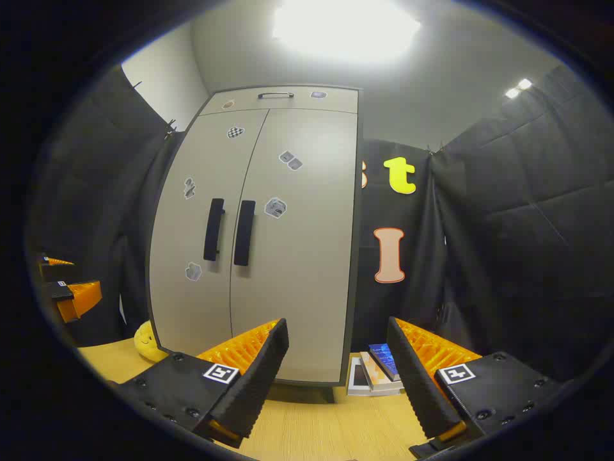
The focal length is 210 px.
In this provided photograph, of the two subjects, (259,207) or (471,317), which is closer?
(259,207)

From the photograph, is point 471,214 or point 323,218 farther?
point 471,214

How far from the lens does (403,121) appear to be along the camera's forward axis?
979 mm

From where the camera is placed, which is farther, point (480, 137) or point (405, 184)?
point (405, 184)

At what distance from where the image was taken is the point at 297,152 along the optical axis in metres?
0.454

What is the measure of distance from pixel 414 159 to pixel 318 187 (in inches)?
33.34

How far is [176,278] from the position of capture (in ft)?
1.370

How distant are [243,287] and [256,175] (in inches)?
10.89

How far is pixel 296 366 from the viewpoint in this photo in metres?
0.362

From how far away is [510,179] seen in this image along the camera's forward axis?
0.469 meters

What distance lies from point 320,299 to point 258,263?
0.496 ft

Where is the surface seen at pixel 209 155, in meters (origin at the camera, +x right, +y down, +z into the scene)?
(-0.264, -0.221, 0.466)

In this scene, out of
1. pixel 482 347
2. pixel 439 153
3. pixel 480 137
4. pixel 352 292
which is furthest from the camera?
pixel 439 153

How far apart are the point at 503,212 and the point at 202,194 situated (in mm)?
1002

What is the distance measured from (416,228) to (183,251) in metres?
0.974

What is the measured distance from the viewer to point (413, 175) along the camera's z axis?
951 mm

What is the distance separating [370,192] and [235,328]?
86.8cm

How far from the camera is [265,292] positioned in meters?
0.399

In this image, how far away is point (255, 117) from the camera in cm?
48.4

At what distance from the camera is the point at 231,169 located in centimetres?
45.3

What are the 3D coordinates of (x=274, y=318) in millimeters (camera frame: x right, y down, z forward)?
(-73, 205, 388)

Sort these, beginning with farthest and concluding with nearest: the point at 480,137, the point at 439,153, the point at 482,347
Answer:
the point at 439,153 → the point at 480,137 → the point at 482,347

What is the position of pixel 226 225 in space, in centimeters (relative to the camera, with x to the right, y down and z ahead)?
(-17.8, -1.4, 42.9)
